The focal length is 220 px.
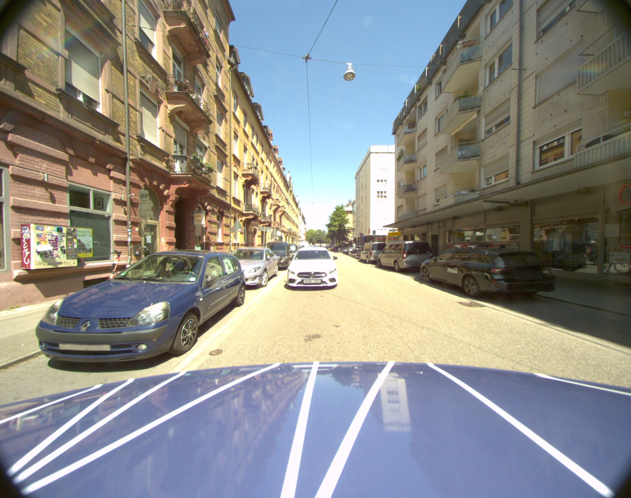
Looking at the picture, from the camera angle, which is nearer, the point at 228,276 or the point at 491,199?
the point at 228,276

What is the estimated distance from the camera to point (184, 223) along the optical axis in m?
11.2

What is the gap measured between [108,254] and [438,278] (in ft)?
37.2

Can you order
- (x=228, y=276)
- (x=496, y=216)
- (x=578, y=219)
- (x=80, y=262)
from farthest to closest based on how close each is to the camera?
(x=496, y=216) > (x=578, y=219) > (x=80, y=262) > (x=228, y=276)

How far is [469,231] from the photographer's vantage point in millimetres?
17003

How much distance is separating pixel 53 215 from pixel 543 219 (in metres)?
16.7

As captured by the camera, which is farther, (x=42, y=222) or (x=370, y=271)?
(x=370, y=271)

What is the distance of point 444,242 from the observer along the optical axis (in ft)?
55.5

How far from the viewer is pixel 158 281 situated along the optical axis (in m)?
4.53

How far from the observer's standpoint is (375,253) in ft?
59.6

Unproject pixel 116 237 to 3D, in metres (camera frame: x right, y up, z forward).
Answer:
(-6.66, 0.45, 7.36)

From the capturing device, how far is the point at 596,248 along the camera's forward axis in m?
7.77

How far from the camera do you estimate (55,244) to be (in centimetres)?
534

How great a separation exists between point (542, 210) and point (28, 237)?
16780 mm

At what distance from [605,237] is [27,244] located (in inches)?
639

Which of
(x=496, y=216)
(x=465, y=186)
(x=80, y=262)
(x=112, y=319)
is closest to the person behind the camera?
(x=112, y=319)

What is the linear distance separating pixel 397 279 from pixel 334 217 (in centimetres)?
5142

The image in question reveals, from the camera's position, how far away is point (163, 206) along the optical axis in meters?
9.50

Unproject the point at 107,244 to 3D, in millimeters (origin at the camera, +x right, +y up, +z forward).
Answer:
(-6630, 217, 7024)

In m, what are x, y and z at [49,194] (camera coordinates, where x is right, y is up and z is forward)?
(-6.65, 1.41, 5.51)

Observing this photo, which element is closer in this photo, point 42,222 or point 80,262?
point 42,222

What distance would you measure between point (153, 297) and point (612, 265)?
510 inches

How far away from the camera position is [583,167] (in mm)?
7035
